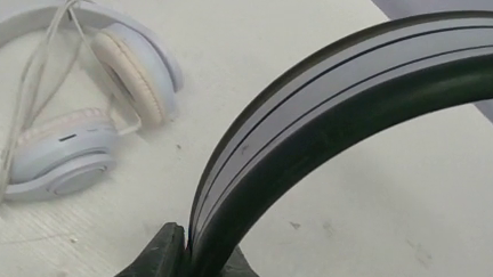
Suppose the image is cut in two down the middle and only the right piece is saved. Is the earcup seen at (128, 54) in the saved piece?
no
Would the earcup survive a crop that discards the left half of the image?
no
